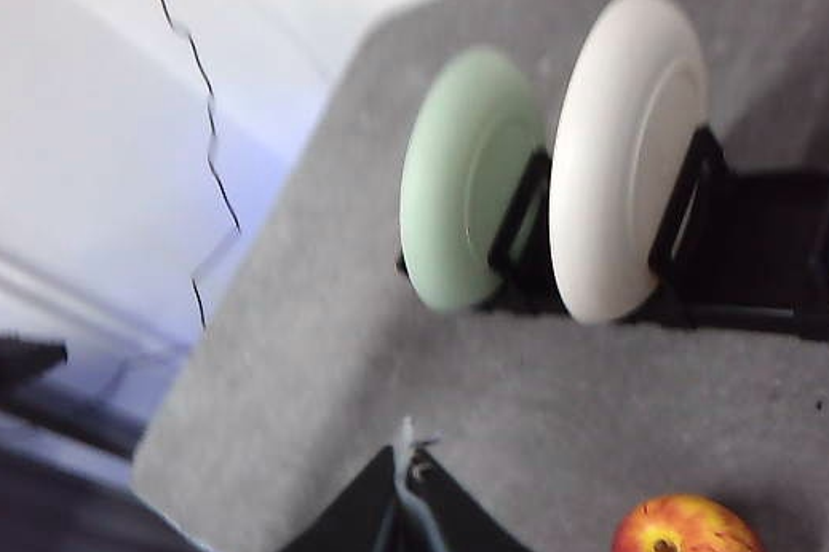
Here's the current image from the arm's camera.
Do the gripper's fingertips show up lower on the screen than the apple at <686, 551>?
No
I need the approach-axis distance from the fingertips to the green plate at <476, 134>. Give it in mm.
389 mm
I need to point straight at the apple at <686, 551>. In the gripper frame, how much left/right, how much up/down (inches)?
Right 5.4 in, down 6.3 in
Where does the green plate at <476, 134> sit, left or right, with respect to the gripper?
Right
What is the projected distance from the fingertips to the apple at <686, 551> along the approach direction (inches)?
6.9 in
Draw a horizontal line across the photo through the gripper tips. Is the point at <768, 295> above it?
Yes
